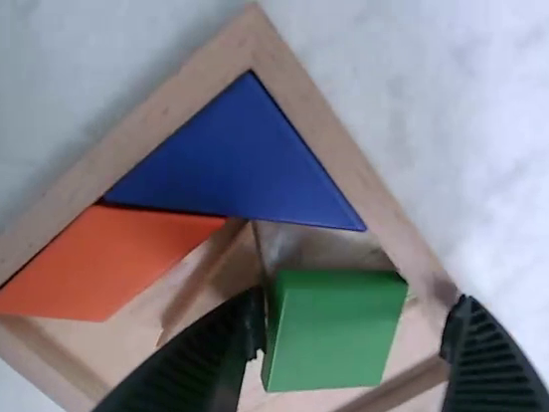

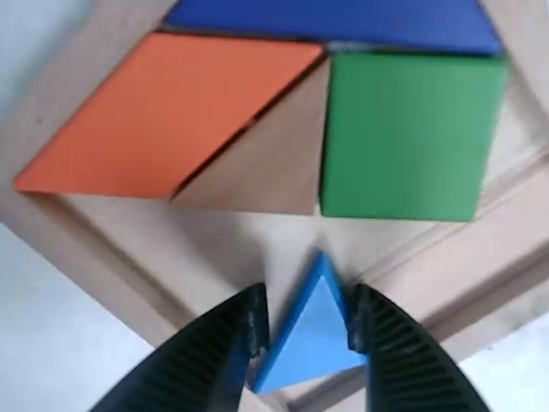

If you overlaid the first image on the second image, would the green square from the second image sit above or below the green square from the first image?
Above.
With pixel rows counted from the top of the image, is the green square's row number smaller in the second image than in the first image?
Yes.
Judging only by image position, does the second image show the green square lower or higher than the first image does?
Higher.
